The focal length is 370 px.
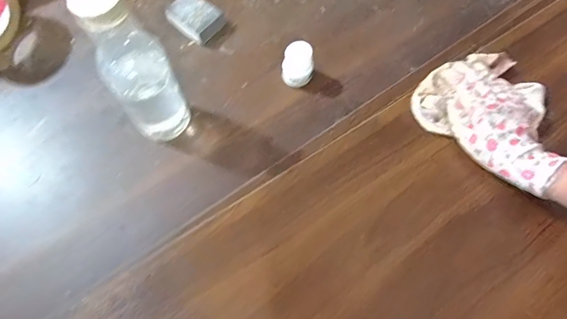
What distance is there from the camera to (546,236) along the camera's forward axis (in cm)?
39.7

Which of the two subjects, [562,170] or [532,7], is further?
[532,7]

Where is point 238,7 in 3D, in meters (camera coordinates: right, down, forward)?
(-0.068, -0.230, 0.549)

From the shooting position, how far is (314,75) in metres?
0.513

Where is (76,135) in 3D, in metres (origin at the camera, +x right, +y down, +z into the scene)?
(-0.260, -0.030, 0.472)

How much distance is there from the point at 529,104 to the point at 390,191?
21.3cm

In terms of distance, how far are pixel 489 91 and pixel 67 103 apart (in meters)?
0.532

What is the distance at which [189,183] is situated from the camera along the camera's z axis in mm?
444

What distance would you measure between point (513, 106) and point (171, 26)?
0.466 meters

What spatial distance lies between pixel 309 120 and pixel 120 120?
0.244 meters

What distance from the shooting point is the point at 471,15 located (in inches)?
22.06

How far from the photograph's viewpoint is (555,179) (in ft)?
1.200

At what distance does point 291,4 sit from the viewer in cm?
55.8

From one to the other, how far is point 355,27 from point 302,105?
0.543ft

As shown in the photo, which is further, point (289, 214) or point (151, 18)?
point (151, 18)

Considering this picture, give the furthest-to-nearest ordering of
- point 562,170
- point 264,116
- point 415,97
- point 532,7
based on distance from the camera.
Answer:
1. point 532,7
2. point 264,116
3. point 415,97
4. point 562,170

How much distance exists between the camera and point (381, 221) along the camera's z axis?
0.411 m

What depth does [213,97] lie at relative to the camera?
49.9 centimetres

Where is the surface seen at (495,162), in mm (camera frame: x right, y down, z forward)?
(241, 3, 407)

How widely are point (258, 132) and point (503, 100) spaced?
0.304 meters

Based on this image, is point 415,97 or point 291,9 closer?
point 415,97

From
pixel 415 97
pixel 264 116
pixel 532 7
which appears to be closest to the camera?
pixel 415 97

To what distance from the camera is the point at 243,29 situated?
0.537m
